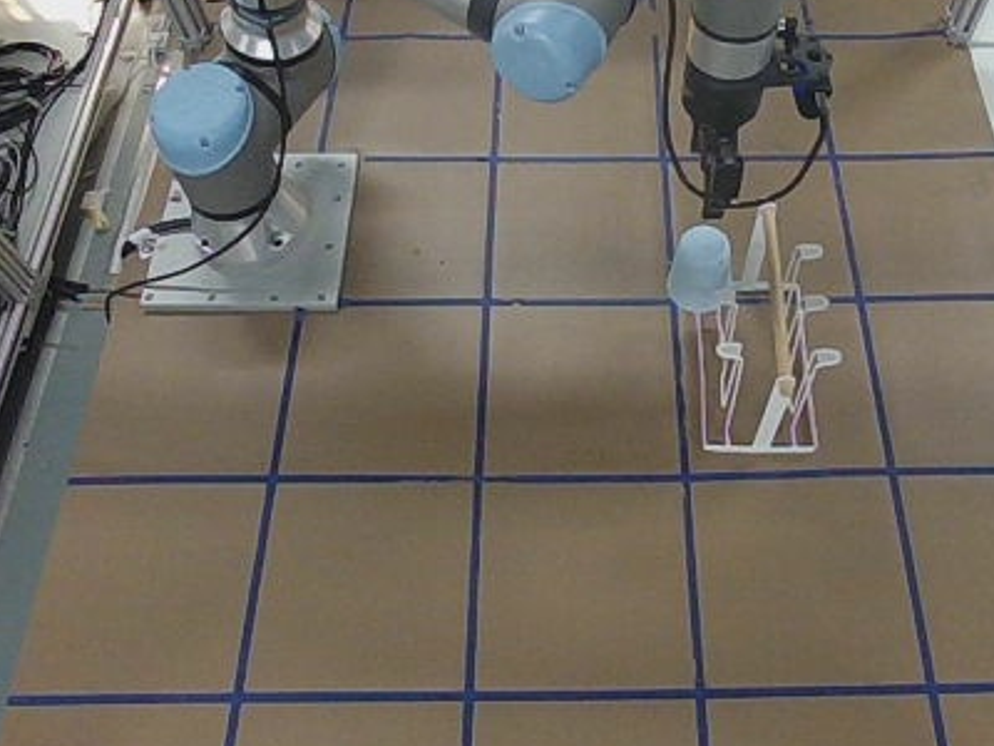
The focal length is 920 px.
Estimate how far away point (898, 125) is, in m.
1.324
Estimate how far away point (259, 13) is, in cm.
100.9
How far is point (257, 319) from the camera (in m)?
1.174
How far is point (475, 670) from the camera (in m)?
0.960
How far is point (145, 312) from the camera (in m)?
1.175
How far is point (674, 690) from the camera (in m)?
0.950
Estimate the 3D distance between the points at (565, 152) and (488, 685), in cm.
72.3
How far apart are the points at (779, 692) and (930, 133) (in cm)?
81.7
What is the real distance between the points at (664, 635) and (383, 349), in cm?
48.5
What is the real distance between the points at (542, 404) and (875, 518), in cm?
40.7
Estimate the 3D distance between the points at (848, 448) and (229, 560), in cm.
71.7
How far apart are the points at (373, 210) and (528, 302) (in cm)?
26.3
